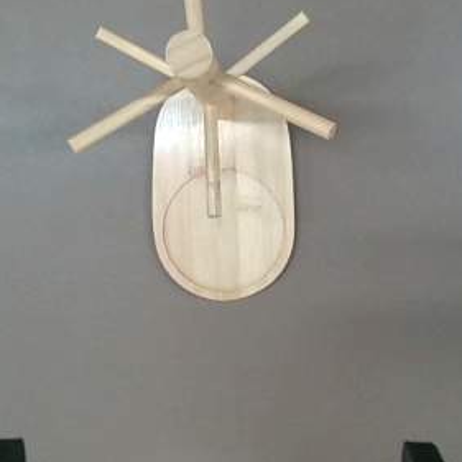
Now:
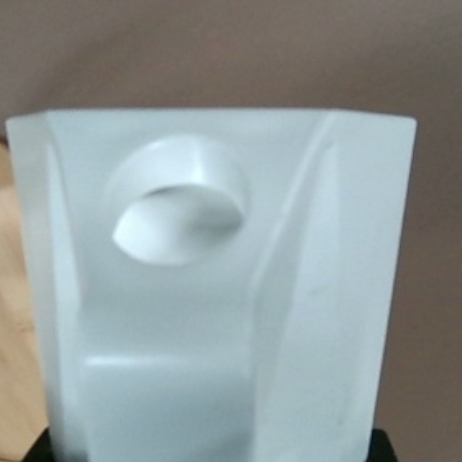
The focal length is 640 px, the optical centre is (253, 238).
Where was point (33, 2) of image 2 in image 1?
[326, 31]
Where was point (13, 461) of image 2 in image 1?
[196, 284]
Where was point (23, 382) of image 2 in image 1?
[225, 239]
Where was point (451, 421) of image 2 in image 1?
[461, 375]
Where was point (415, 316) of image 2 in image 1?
out of view
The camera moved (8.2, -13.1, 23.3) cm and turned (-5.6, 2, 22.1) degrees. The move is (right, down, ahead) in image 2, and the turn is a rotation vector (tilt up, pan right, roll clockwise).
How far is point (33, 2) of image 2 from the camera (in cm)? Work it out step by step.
Same point in image 1: (326, 31)
Lens distortion: small
Corrected for the turn = (326, 31) rotated by (5.6, -2, -22.1) degrees = (208, -47)
Parallax in x = 208 - 33 = 175 px
Pixels from centre = 208 - 253 = -45 px
Depth = (focal length * move right - pixels from centre * move ahead) / parallax = (640 * 8.2 - (-45) * 23.3) / 175 = (5248 - (-1048.5)) / 175 = 6296.5 / 175 = 36.0 cm
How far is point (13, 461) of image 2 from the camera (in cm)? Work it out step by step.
Same point in image 1: (196, 284)
Lens distortion: small
Corrected for the turn = (196, 284) rotated by (5.6, -2, -22.1) degrees = (184, 245)
Parallax in y = 245 - 461 = -216 px
Pixels from centre = 245 - 238 = 7 px
Depth = (focal length * move down - pixels from centre * move ahead) / parallax = (640 * (-13.1) - 7 * 23.3) / (-216) = (-8384 - 163.1) / (-216) = -8547.1 / (-216) = 39.6 cm
